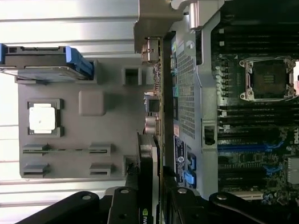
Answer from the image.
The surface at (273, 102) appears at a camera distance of 0.394m.
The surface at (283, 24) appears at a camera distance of 0.385m.
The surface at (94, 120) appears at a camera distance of 0.388m.
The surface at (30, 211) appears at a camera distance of 0.393m.
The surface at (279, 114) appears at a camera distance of 0.396m.
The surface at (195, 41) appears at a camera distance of 0.244m.
